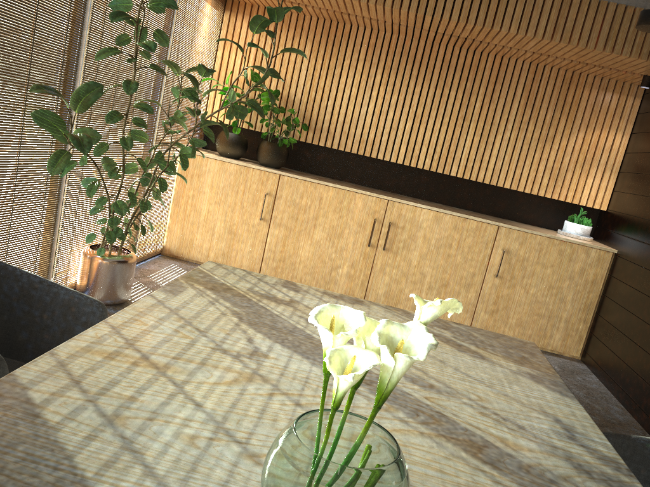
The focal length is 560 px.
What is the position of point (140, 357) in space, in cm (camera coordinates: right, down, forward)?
(-58, 36, 177)

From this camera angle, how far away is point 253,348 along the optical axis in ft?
6.73

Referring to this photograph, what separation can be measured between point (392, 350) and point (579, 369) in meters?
5.54

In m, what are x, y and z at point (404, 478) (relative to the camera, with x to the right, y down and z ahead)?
(0.15, 0.44, 1.05)

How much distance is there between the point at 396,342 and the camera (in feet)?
3.48

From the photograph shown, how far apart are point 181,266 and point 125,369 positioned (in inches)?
187

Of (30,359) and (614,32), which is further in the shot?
(614,32)

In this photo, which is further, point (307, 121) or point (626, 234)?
point (307, 121)

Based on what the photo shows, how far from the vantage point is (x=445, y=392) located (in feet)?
6.71

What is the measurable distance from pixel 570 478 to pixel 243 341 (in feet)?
3.81

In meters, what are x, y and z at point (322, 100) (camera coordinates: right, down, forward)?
(-0.03, -1.70, 6.69)

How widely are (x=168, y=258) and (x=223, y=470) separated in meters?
5.47

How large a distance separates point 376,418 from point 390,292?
183 inches

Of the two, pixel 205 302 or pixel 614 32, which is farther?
pixel 614 32

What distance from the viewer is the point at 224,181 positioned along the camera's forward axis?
20.9 ft

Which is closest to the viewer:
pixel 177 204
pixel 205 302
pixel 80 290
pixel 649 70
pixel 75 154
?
pixel 205 302

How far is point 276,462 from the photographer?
1.05 metres

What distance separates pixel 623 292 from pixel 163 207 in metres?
4.90

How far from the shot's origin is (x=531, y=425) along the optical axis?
193 cm

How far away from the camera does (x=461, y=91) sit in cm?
648

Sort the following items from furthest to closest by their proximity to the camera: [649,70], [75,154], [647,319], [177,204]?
[177,204] → [649,70] → [647,319] → [75,154]

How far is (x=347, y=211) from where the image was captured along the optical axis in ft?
20.5

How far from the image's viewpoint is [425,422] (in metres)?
1.78
